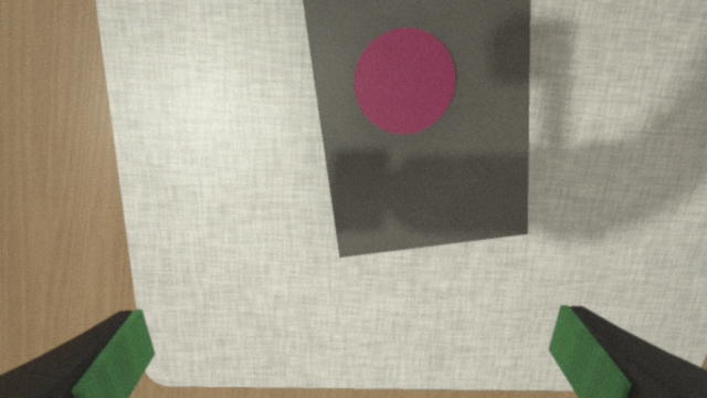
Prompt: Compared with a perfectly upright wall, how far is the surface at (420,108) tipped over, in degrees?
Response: 90

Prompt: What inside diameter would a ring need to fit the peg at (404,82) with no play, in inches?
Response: 2

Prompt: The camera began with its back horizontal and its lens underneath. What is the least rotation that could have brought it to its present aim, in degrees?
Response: 16

